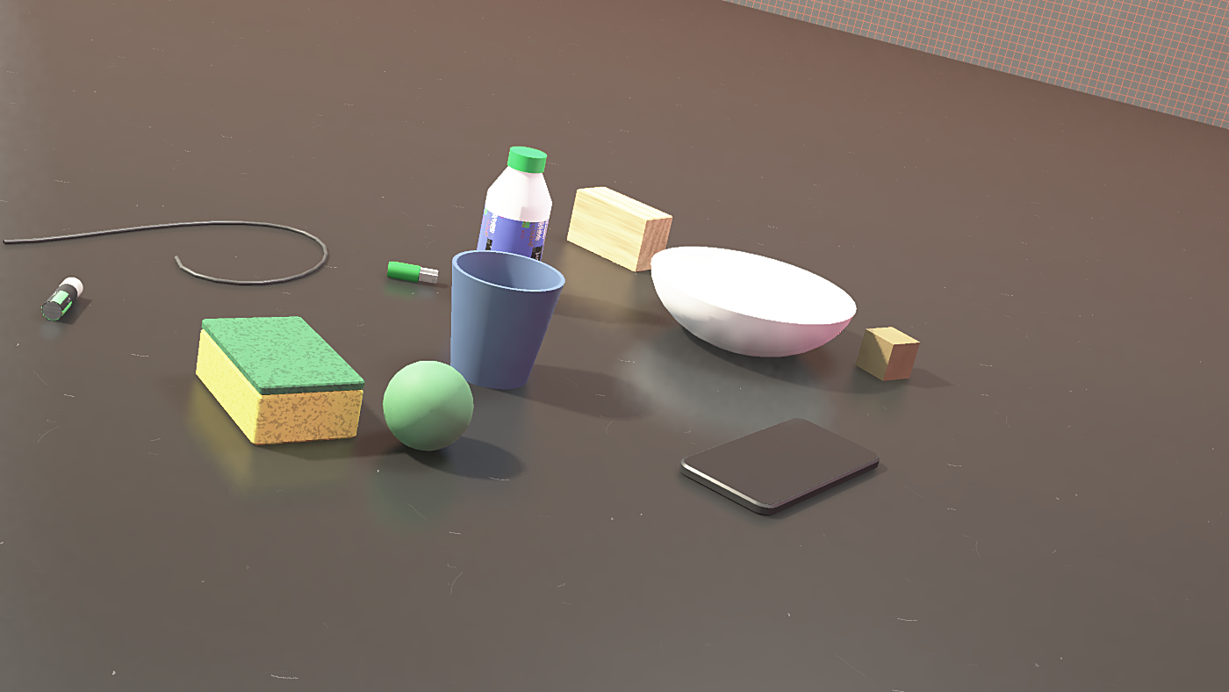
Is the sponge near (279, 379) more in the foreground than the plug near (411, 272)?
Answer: Yes.
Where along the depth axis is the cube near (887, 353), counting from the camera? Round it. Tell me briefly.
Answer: Roughly 4 ft from the viewpoint.
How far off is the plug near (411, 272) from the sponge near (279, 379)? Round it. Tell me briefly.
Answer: The distance is about 1 ft.
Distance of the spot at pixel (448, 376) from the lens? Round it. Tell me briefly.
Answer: Somewhere near 3 ft.
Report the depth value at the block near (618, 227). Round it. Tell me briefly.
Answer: That's 5 ft.
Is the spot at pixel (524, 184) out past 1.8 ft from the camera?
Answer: Yes.
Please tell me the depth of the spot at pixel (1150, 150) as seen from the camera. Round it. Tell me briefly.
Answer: Approximately 9 ft.
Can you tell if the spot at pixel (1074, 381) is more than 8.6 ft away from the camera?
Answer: No.
